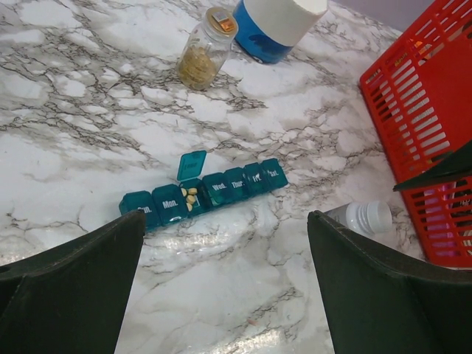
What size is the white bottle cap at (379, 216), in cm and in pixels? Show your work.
Actual size ≈ 3.5 cm
Opposite edges: (379, 201), (379, 232)
Apparent size = 232 - 201 = 31 px
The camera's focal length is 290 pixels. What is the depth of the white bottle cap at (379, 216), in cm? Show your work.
Distance = focal length * actual size / apparent size = 290 * 3.5 / 31 = 32.7 cm
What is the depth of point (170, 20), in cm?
40.9
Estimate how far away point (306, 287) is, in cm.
36.2
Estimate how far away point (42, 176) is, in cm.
26.8
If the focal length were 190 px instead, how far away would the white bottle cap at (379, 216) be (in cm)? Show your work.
Distance = focal length * actual size / apparent size = 190 * 3.5 / 31 = 21.5 cm
